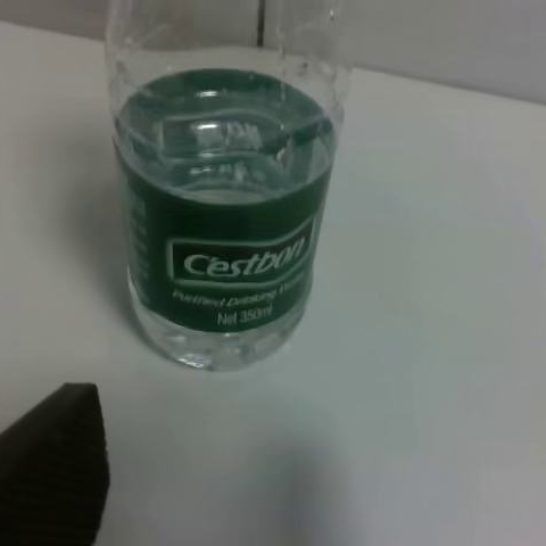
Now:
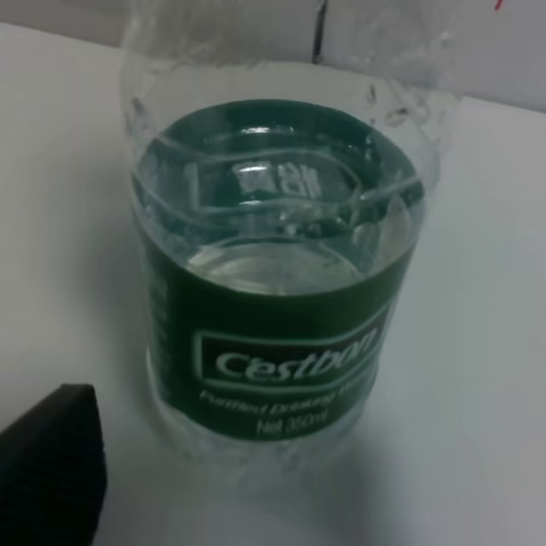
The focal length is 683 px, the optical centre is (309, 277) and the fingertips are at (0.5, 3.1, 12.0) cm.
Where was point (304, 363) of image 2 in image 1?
[250, 262]
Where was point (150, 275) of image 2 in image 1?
[131, 200]
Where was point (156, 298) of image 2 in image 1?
[136, 217]
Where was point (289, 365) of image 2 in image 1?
[239, 263]
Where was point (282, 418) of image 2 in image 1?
[236, 310]
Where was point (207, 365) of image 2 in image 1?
[177, 267]
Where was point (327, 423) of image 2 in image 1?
[272, 318]
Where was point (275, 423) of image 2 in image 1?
[232, 315]
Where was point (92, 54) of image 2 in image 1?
[74, 43]
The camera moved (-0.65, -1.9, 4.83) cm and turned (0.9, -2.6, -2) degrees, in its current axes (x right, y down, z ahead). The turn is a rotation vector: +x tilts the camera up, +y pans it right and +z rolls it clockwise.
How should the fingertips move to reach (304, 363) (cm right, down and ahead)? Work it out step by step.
In image 1: (250, 262)
Lens distortion: small
With the camera's turn undone = (250, 262) rotated by (-0.9, 2.6, 2) degrees = (281, 271)
Parallax in y = 271 - 363 = -92 px
Pixels from centre = 271 - 277 = -6 px
Depth = (focal length * move down - pixels from centre * move ahead) / parallax = (683 * (-1.9) - (-6) * 4.83) / (-92) = (-1297.7 - (-28.98)) / (-92) = -1268.72 / (-92) = 13.8 cm
Right of the camera = (x - centre x) * depth / focal length = (304 - 309) * 13.8 / 683 = -0.1 cm
Down from the camera = (y - centre y) * depth / focal length = (363 - 277) * 13.8 / 683 = 1.7 cm
Offset = (right, down, depth) - fingertips = (-0.1, 1.7, 13.8) - (0.5, 3.1, 12.0) = (-0.6, -1.4, 1.8) cm
Between the fingers? no
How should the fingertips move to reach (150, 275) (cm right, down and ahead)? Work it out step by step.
In image 1: (131, 200)
Lens distortion: small
With the camera's turn undone = (131, 200) rotated by (-0.9, 2.6, 2) degrees = (167, 206)
Parallax in y = 206 - 275 = -69 px
Pixels from centre = 206 - 277 = -71 px
Depth = (focal length * move down - pixels from centre * move ahead) / parallax = (683 * (-1.9) - (-71) * 4.83) / (-69) = (-1297.7 - (-342.93)) / (-69) = -954.77 / (-69) = 13.8 cm
Right of the camera = (x - centre x) * depth / focal length = (150 - 309) * 13.8 / 683 = -3.2 cm
Down from the camera = (y - centre y) * depth / focal length = (275 - 277) * 13.8 / 683 = 0.0 cm
Offset = (right, down, depth) - fingertips = (-3.2, 0.0, 13.8) - (0.5, 3.1, 12.0) = (-3.7, -3.1, 1.8) cm
Between the fingers? no
